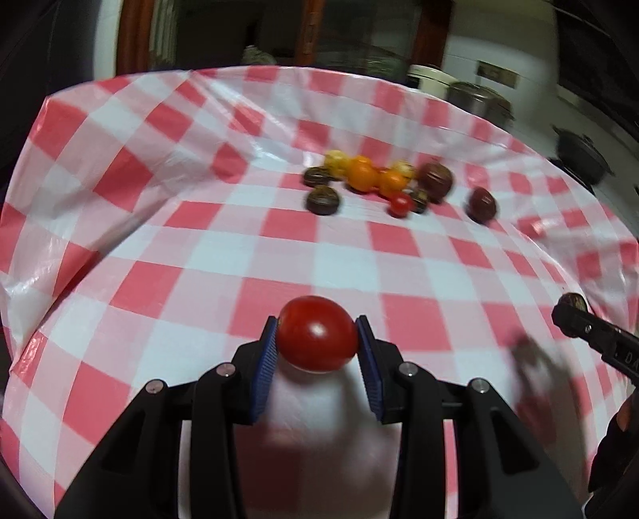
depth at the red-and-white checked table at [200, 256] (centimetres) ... 20.7
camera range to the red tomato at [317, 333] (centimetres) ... 9.7
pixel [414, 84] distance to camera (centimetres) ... 89.3
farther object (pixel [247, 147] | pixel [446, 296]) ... pixel [247, 147]
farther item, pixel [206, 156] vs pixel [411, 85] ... pixel [411, 85]
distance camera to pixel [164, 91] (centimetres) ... 23.1
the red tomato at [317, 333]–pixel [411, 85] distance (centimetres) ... 130.1
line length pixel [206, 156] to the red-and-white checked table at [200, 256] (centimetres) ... 15.9
